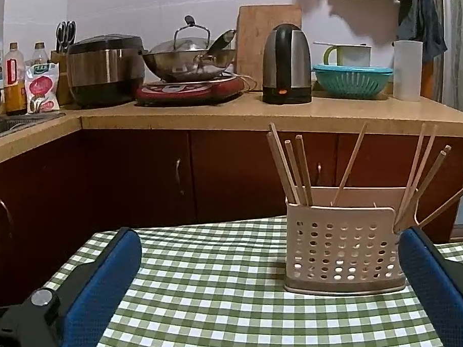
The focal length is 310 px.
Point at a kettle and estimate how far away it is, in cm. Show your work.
Pixel: (286, 57)
Endpoints: (263, 63), (310, 63)
Apparent size = 310 - 263 = 47 px
Physical size ~ 13.7 cm
Depth = focal length * physical size / apparent size = 310 * 13.7 / 47 = 90.4 cm
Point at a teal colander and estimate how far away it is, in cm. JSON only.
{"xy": [340, 80], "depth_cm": 98.5}
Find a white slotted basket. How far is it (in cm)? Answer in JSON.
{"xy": [342, 249], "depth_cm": 38.5}
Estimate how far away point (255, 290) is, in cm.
42.1
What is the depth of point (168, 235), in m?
0.579
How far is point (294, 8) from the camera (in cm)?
117.2
